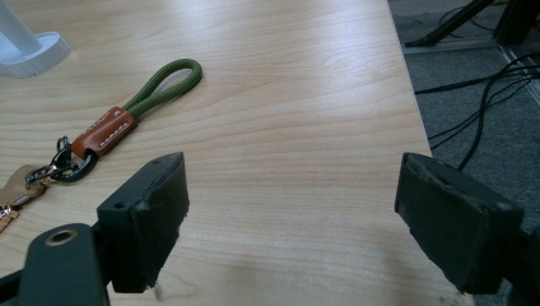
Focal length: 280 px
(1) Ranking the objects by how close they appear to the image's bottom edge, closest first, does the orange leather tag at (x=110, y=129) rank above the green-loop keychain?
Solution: no
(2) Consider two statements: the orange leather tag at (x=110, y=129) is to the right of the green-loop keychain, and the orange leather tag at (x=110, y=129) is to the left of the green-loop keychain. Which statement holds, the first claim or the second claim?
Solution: the first claim
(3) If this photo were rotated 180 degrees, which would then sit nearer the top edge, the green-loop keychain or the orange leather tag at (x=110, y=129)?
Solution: the green-loop keychain
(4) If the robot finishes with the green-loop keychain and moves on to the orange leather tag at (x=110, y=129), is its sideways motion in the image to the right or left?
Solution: right
